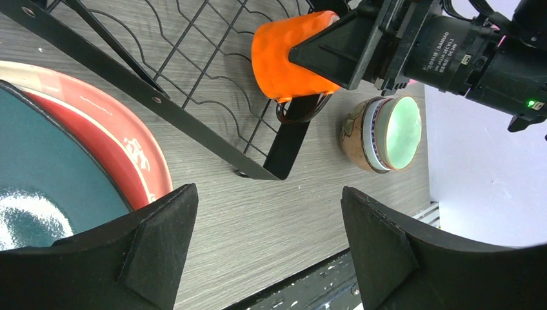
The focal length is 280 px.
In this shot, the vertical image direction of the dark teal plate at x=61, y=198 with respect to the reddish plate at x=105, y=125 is down.
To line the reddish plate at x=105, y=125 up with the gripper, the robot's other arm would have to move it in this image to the right.
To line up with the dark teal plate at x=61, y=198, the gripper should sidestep left.
